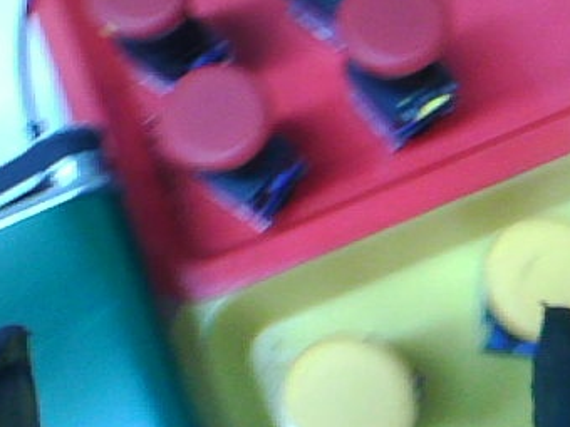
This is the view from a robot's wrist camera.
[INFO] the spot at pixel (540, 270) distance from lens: 241 mm
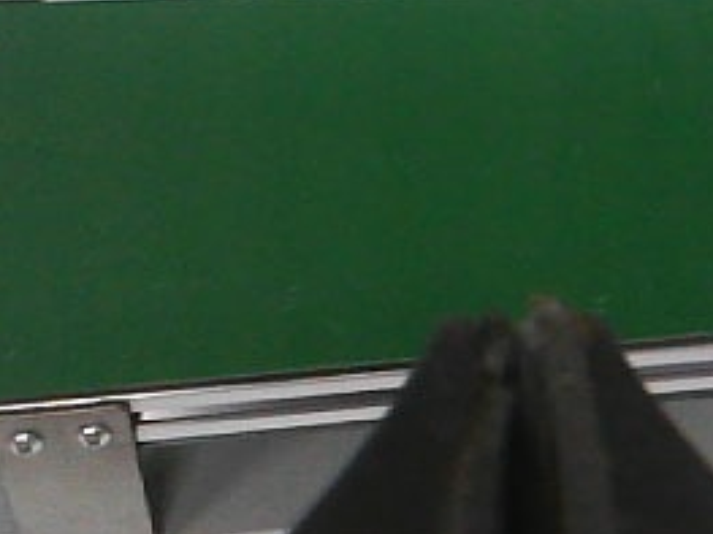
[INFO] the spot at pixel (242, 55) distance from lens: 418 mm
